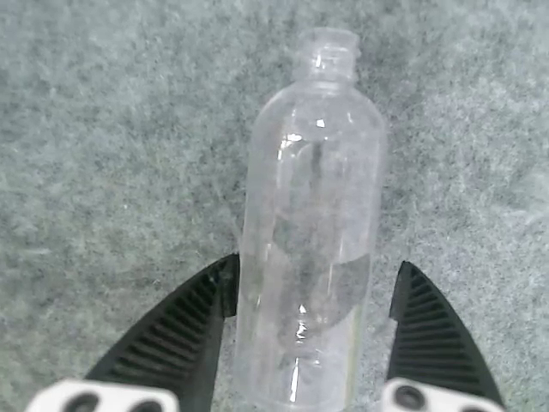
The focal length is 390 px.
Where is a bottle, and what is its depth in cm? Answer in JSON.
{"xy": [317, 154], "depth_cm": 12.4}
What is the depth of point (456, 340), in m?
0.094
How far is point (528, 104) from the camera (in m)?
0.166
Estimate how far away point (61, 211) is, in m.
0.129
